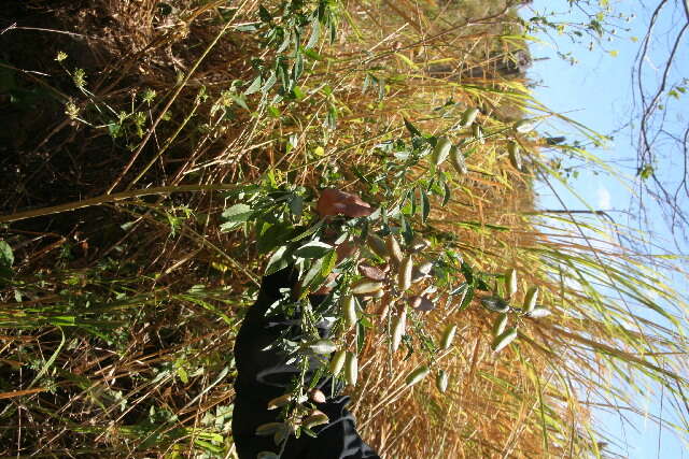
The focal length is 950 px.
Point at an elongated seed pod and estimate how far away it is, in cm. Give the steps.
Position in the image: (398, 329)
Edge pixels: (393, 352), (404, 306)
Size in pixels = sqrt((404 - 393)^2 + (352 - 306)^2) = 47 px
Physical size ≈ 3.8 cm
Depth = focal length * physical size / size in pixels = 950 * 3.8 / 47 = 76.8 cm
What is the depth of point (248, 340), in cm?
93.8
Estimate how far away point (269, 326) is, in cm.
91.7
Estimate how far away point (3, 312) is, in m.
0.98
